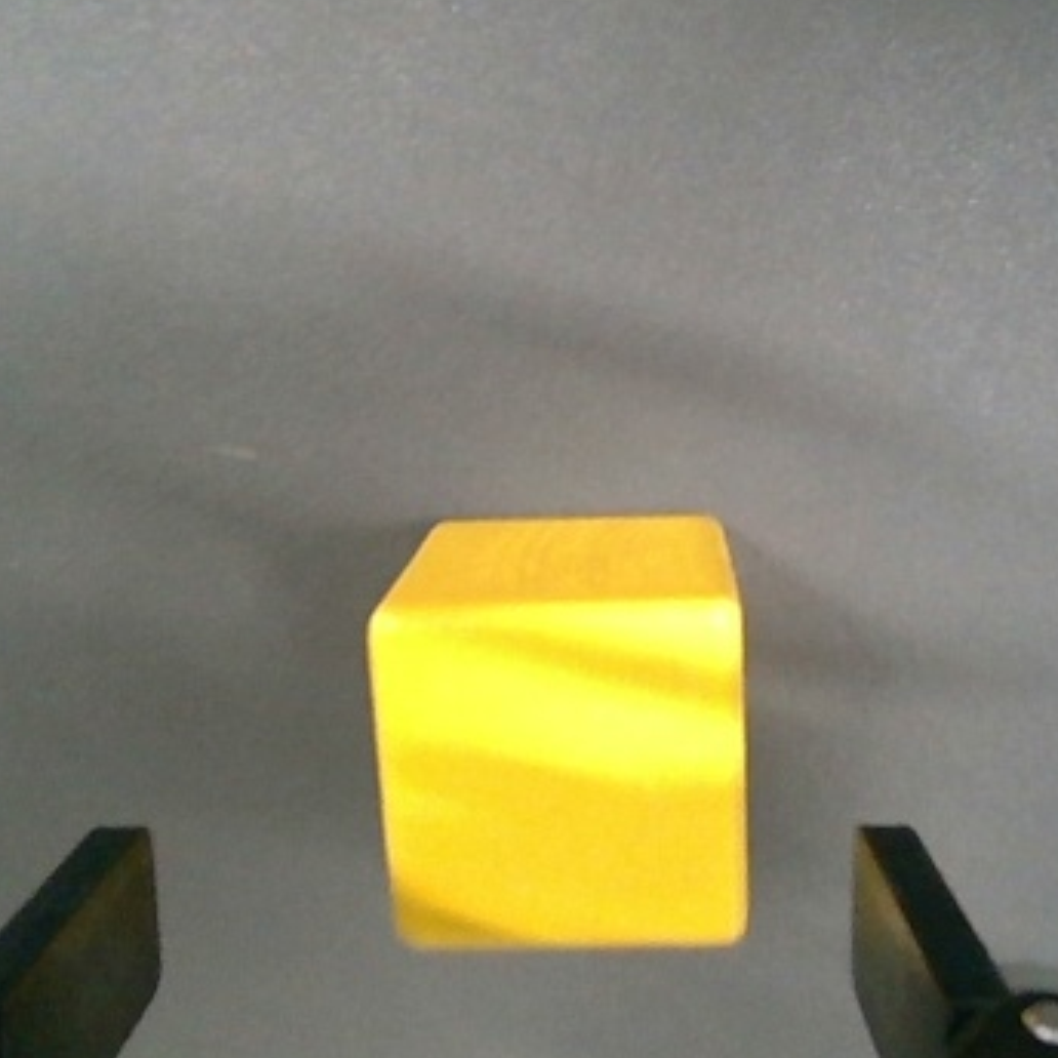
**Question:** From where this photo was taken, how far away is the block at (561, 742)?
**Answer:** roughly 0.156 m

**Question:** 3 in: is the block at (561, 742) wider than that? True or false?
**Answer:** false

